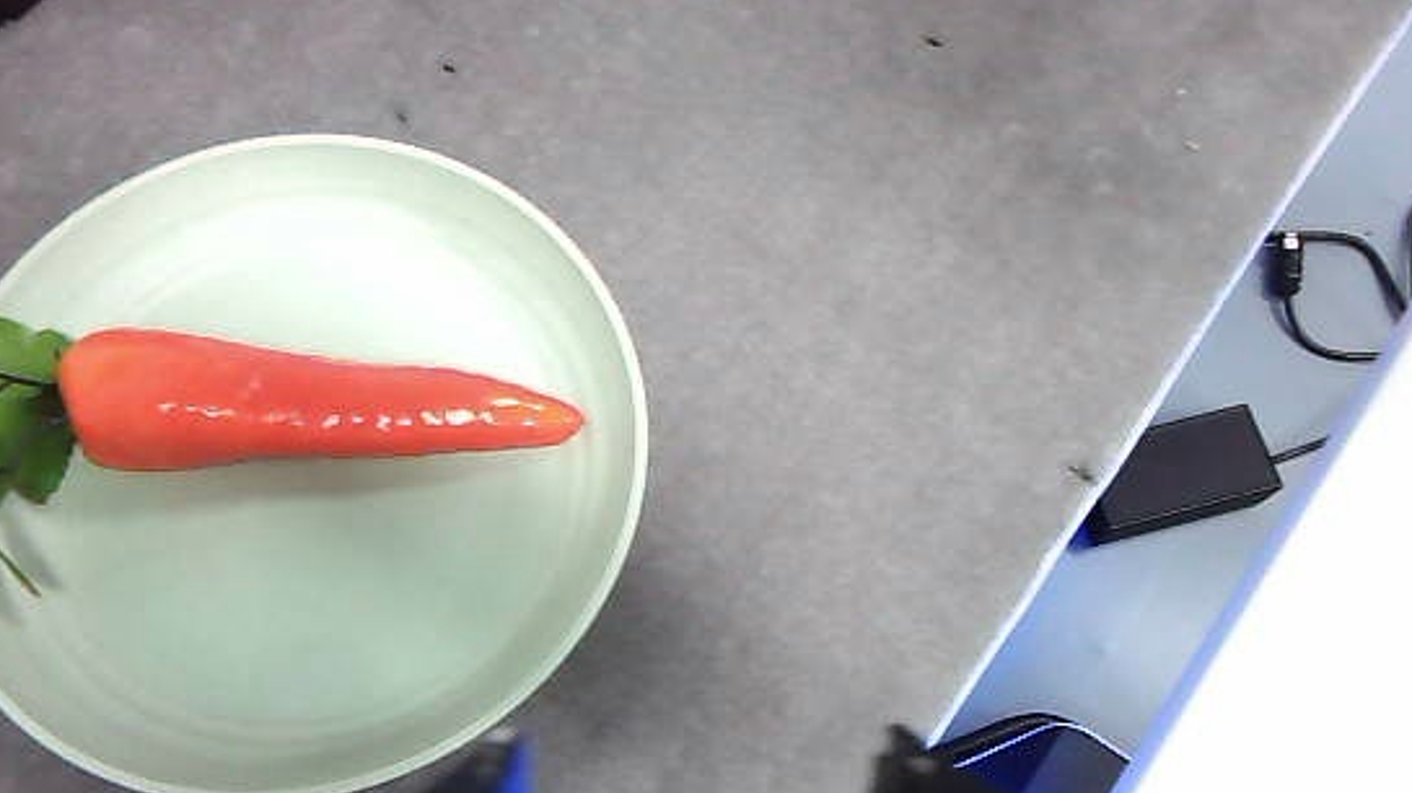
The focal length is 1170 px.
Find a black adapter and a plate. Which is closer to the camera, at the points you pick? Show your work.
Black adapter: pixel (1206, 465), depth ≈ 110.2 cm
Plate: pixel (278, 631), depth ≈ 34.1 cm
Comparison: 34.1 < 110.2
Closer: plate
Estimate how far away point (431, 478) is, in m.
0.355
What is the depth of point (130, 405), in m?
0.310
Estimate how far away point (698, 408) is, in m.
0.361
